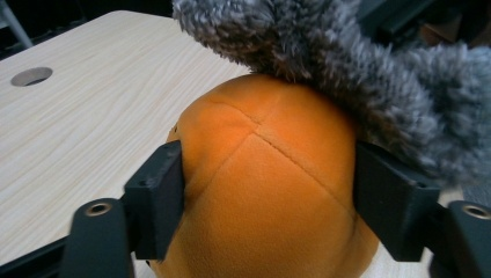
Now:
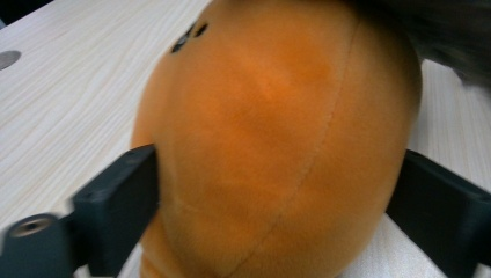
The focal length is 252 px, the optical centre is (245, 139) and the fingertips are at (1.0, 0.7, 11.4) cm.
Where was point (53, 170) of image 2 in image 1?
[78, 182]
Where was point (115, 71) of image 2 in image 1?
[136, 97]
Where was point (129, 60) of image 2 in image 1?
[149, 89]
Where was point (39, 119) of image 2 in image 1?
[67, 134]
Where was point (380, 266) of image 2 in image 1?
out of view
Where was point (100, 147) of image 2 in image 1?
[120, 166]
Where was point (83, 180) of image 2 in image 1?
[105, 193]
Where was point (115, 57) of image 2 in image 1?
[137, 84]
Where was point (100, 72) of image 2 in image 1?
[123, 96]
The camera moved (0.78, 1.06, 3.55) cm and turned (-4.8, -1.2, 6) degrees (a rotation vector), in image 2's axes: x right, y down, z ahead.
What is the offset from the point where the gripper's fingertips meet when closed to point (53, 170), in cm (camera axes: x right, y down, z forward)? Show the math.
Match in image 1: (78, 182)
Lens distortion: small
With the camera's turn undone = (78, 182) rotated by (4.8, 1.2, -6) degrees = (92, 177)
Parallax in x = 92 - 53 = 39 px
Pixels from centre = 92 - 245 = -153 px
Depth = (focal length * move right - pixels from centre * move ahead) / parallax = (252 * 0.78 - (-153) * 3.55) / 39 = (196.56 - (-543.15)) / 39 = 739.71 / 39 = 19.0 cm
Right of the camera = (x - centre x) * depth / focal length = (53 - 245) * 19.0 / 252 = -14.5 cm
Down from the camera = (y - centre y) * depth / focal length = (170 - 139) * 19.0 / 252 = 2.3 cm
Offset = (right, down, depth) - fingertips = (-14.5, 2.3, 19.0) - (1.0, 0.7, 11.4) = (-15.5, 1.6, 7.6) cm
Would the fingertips close on that exact spot? no
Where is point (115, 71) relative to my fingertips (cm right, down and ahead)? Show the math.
Match in image 1: (136, 97)
Lens distortion: small
With the camera's turn undone = (136, 97) rotated by (4.8, 1.2, -6) degrees = (136, 87)
Parallax in x = 136 - 115 = 21 px
Pixels from centre = 136 - 245 = -109 px
Depth = (focal length * move right - pixels from centre * move ahead) / parallax = (252 * 0.78 - (-109) * 3.55) / 21 = (196.56 - (-386.95)) / 21 = 583.51 / 21 = 27.8 cm
Right of the camera ~ -14.5 cm
Down from the camera ~ -7.6 cm
Offset = (right, down, depth) - fingertips = (-14.5, -7.6, 27.8) - (1.0, 0.7, 11.4) = (-15.5, -8.3, 16.4) cm
Would the fingertips close on that exact spot? no
